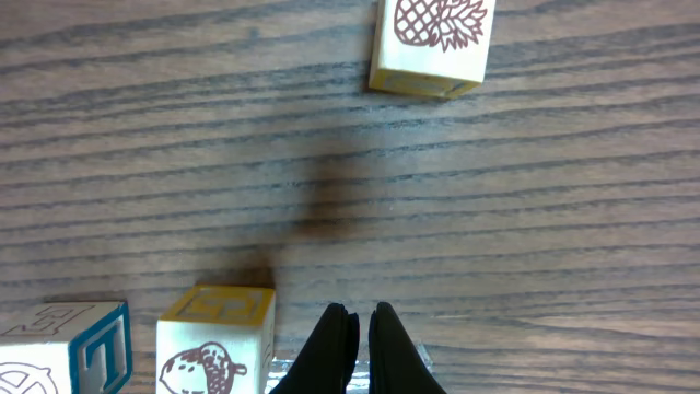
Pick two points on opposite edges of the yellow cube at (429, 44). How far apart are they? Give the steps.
Actual size ≈ 3.1 cm
Edges: (376, 39), (487, 50)
Size in the image = √((487 − 376)² + (50 − 39)²) = 112 px
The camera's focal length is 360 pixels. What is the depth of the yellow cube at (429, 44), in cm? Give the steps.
Distance = focal length × actual size ÷ size in the image = 360 × 3.1 ÷ 112 = 10.0 cm
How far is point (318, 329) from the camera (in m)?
0.079
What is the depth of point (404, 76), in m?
0.101
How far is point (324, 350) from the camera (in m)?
0.070
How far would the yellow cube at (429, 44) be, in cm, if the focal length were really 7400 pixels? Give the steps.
Distance = focal length × actual size ÷ size in the image = 7400 × 3.1 ÷ 112 = 204.8 cm
